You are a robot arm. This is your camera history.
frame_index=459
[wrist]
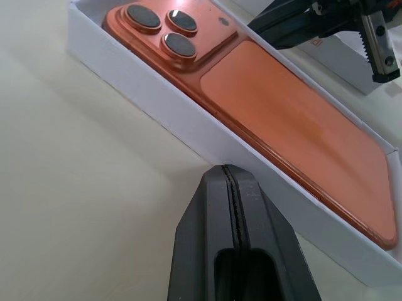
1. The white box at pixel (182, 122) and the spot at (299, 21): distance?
0.111 meters
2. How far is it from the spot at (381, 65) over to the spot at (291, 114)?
0.085 meters
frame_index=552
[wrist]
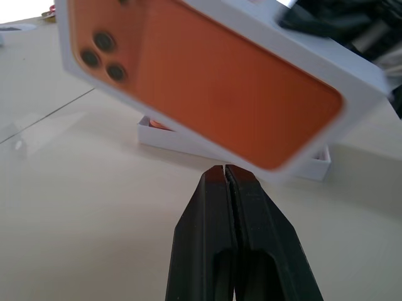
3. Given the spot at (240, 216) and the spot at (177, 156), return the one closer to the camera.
the spot at (240, 216)
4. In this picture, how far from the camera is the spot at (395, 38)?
0.138 meters
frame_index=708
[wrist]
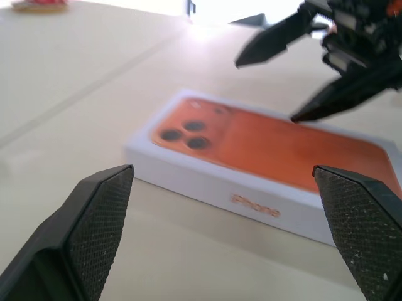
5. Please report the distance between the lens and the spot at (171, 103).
0.206 meters
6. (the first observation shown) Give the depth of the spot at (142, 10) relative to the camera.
0.102 meters
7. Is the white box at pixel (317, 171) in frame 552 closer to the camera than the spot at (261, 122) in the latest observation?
nope
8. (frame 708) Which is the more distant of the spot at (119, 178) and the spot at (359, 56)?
the spot at (359, 56)
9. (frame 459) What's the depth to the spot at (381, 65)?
0.150 meters
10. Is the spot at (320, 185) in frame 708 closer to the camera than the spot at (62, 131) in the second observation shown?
yep
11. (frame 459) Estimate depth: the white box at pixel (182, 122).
0.100 meters
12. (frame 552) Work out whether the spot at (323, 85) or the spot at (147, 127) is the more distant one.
the spot at (147, 127)
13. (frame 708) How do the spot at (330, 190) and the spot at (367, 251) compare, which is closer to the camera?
the spot at (367, 251)
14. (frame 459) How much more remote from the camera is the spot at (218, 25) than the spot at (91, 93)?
0.025 meters
